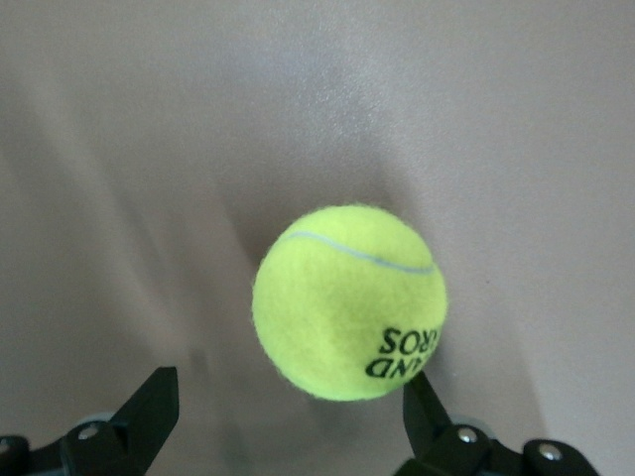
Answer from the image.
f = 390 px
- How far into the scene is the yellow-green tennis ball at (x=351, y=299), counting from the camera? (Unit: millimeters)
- About 100 mm.
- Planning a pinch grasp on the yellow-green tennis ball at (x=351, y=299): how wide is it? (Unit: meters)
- Close to 0.057 m.
